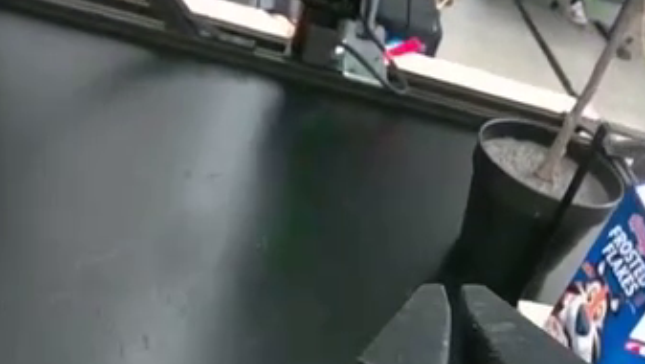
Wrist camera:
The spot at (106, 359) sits 35 cm from the camera.
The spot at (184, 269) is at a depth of 43 cm.
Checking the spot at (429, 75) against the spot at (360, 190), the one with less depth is the spot at (360, 190).
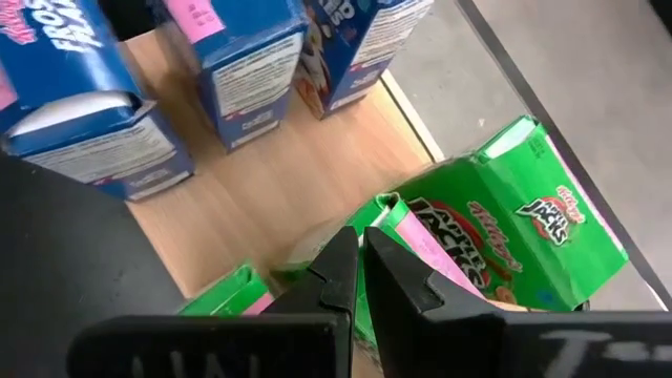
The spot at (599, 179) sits 141 cm from the camera.
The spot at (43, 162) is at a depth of 10 cm.
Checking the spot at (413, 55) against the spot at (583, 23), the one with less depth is the spot at (413, 55).
